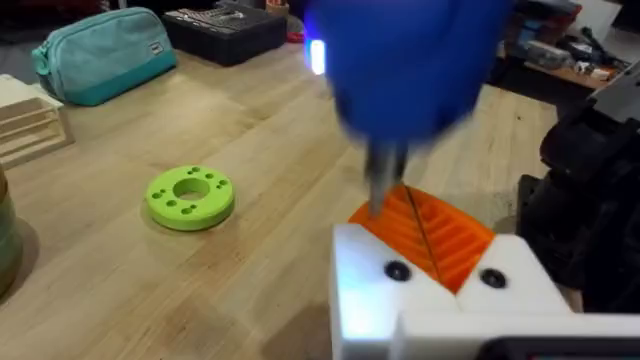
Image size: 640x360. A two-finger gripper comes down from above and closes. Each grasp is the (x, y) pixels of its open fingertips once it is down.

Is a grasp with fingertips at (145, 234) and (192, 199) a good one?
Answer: Yes

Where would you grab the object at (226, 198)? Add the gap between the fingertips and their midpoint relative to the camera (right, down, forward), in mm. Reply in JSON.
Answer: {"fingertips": [[192, 198], [208, 243]], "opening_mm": 69, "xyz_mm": [-121, 37, 376]}

